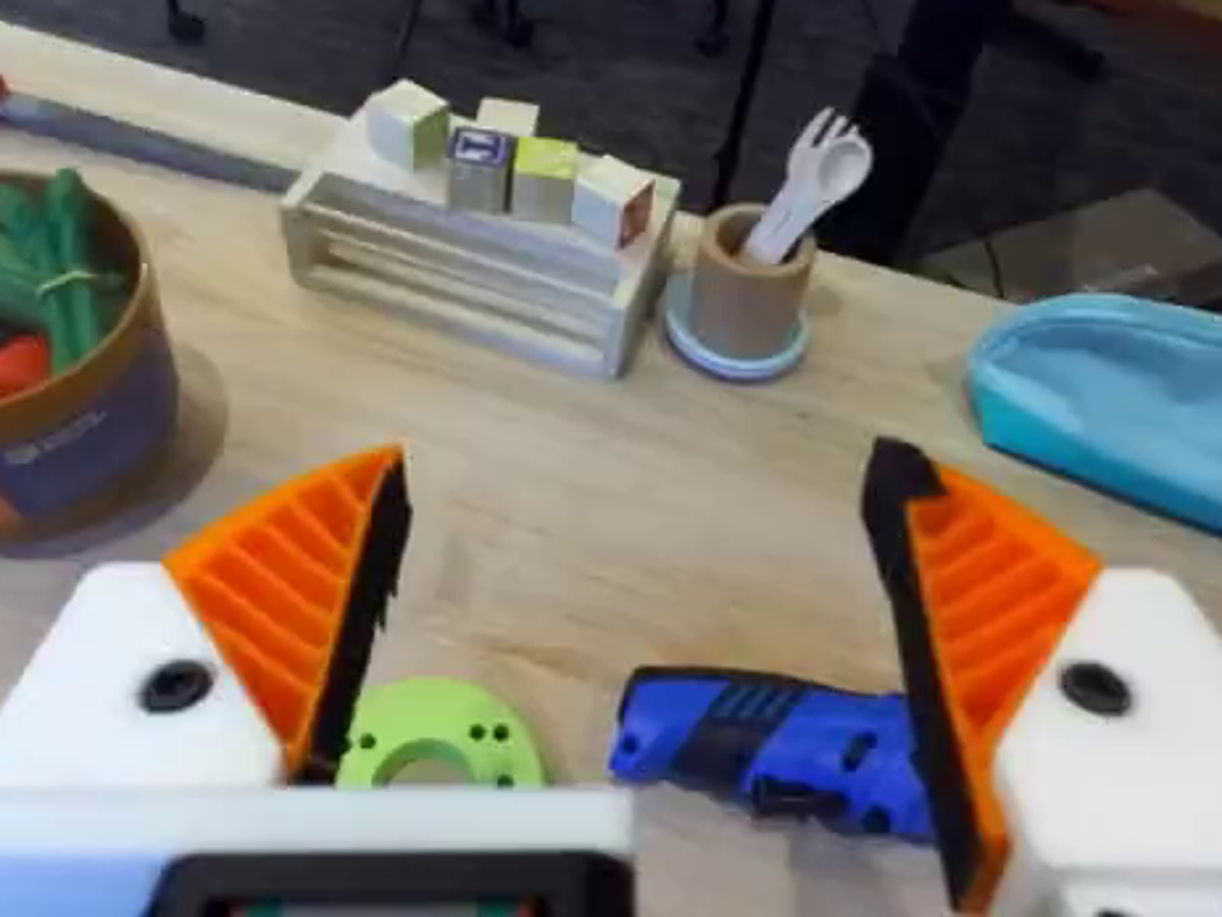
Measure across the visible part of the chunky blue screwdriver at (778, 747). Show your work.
Actual span ≈ 4.9 cm
Edges: (769, 814), (789, 678)
Span in pixels = √((789 − 769)² + (814 − 678)²) = 137 px
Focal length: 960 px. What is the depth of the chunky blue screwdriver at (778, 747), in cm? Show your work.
Distance from the camera = focal length × actual span / span in pixels = 960 × 4.9 / 137 = 34.3 cm
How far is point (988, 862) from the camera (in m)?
0.105
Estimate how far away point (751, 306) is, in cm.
47.8
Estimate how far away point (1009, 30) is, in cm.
244.3
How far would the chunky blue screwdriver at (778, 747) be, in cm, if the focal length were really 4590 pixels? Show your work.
Distance from the camera = focal length × actual span / span in pixels = 4590 × 4.9 / 137 = 164.2 cm
